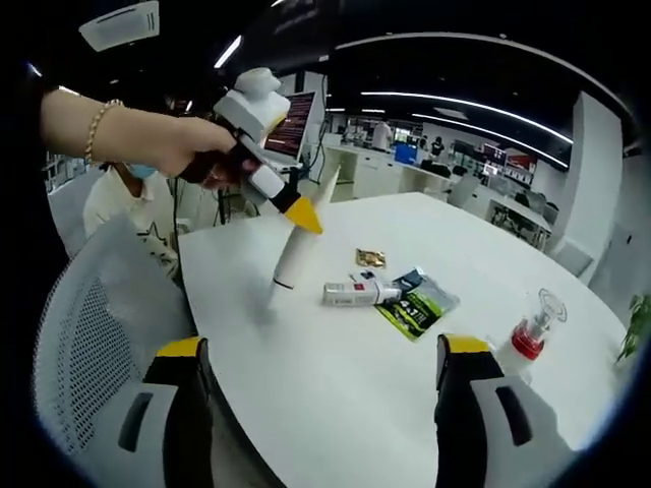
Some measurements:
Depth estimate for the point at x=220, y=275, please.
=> Approximately 36.0 cm
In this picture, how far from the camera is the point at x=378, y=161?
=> Approximately 271.4 cm
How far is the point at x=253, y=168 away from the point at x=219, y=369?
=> Approximately 23.1 cm
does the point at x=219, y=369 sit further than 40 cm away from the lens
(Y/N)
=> N
